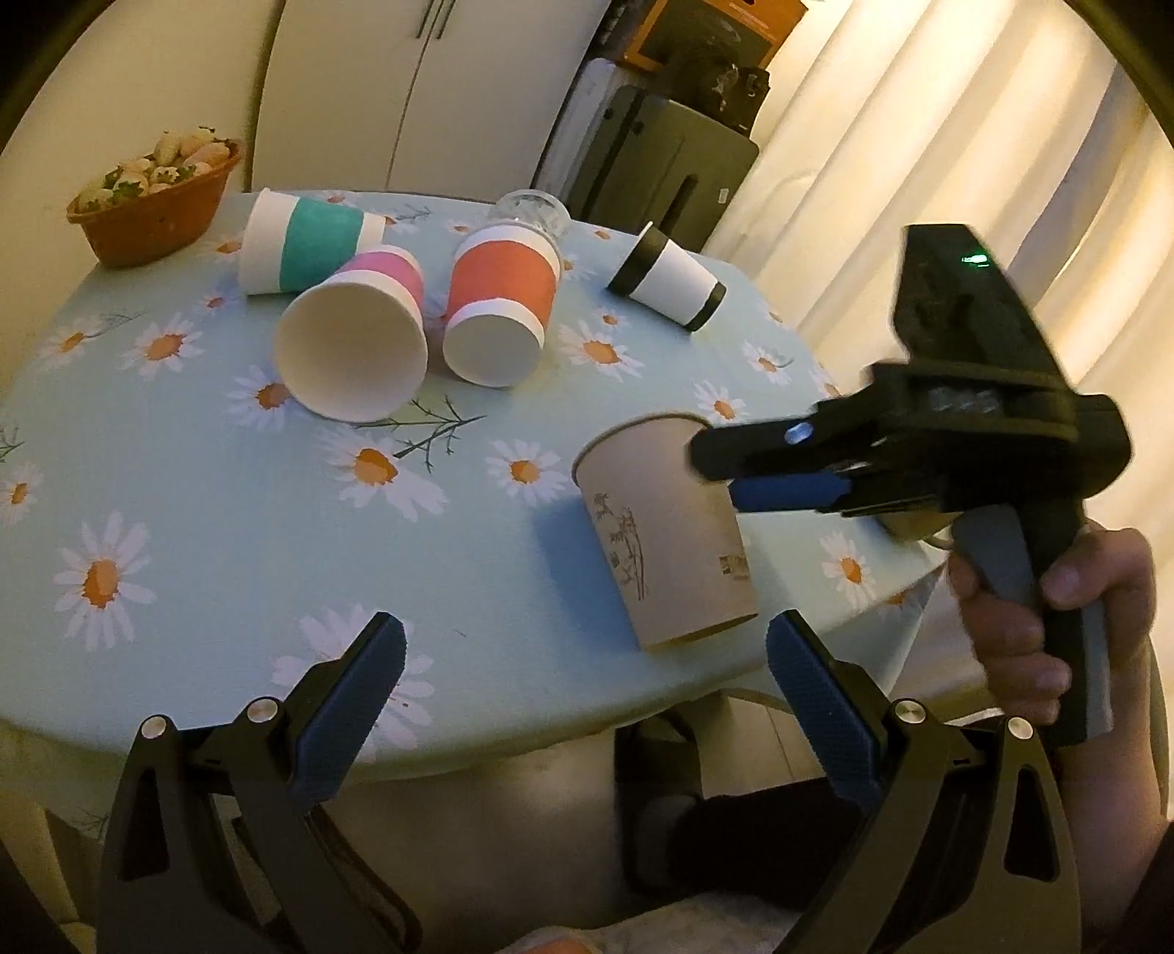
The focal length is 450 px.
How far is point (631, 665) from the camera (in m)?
0.18
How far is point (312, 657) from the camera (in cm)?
13.5
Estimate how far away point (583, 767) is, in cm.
51.5
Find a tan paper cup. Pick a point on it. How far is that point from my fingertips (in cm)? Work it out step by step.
Where the fingertips would meet: at (590, 609), depth ~ 13.1 cm
Tan paper cup: at (663, 528), depth ~ 16.8 cm
Ahead = object depth - fingertip depth = 16.8 - 13.1 = 3.7 cm
Right of the fingertips ~ 2.7 cm
Down from the fingertips ~ -2.1 cm
Total distance = sqrt(ahead**2 + right**2 + down**2) = sqrt(3.7**2 + 2.7**2 + (-2.1)**2) = 5.0 cm
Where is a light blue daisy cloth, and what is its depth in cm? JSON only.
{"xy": [221, 514], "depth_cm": 14.7}
